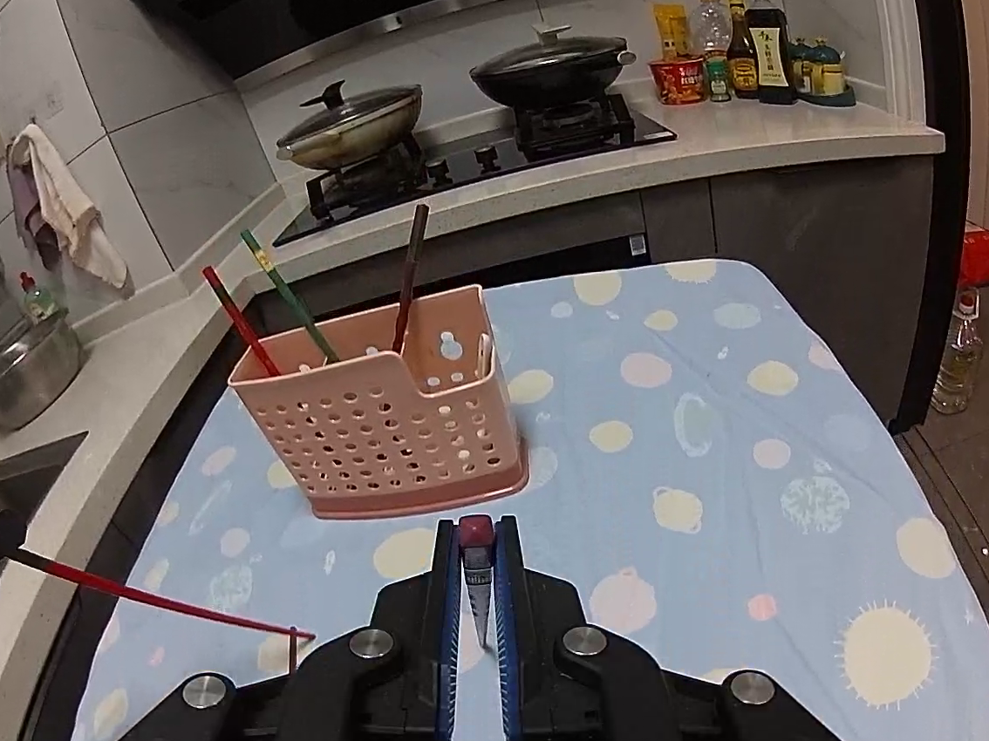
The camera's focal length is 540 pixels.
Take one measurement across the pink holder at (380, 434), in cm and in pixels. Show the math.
Actual size ≈ 15.7 cm
Opposite edges: (350, 315), (403, 514)
Size in pixels = sqrt((403 - 350)^2 + (514 - 315)^2) = 206 px
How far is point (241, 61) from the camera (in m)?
1.02
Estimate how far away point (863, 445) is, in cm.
33.0
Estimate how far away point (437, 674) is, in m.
0.07
